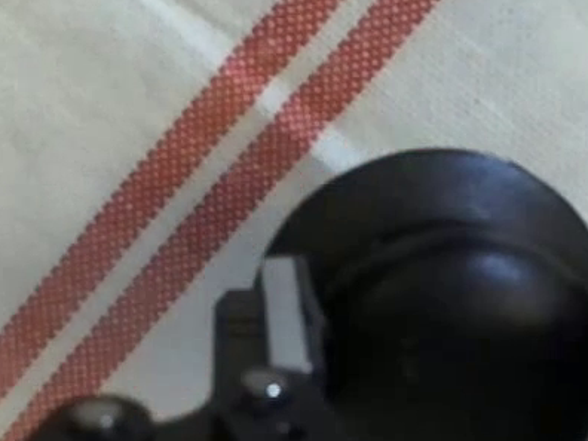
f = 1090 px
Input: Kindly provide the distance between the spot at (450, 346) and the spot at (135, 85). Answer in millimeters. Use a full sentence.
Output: Measured in 3D, the distance from the spot at (450, 346) to the spot at (135, 85) is 87 millimeters.
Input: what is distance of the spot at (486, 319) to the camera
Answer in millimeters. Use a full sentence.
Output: Along the camera's viewing axis, the spot at (486, 319) is 160 millimeters out.
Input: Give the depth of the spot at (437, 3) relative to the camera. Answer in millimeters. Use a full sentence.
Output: In this image, the depth of the spot at (437, 3) is roughly 211 millimeters.
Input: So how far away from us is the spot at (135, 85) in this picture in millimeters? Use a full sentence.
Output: The distance from the camera to the spot at (135, 85) is 212 millimeters.
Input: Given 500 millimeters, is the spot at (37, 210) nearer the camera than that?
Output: Yes.
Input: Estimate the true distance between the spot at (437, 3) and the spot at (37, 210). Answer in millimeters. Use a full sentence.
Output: The spot at (437, 3) and the spot at (37, 210) sit about 89 millimeters from each other.
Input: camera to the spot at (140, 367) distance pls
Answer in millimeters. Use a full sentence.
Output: In this image, the depth of the spot at (140, 367) is roughly 229 millimeters.
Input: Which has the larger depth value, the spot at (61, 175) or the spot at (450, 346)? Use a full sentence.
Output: Checking the spot at (61, 175) against the spot at (450, 346), the farther from the camera turns out to be the spot at (61, 175).
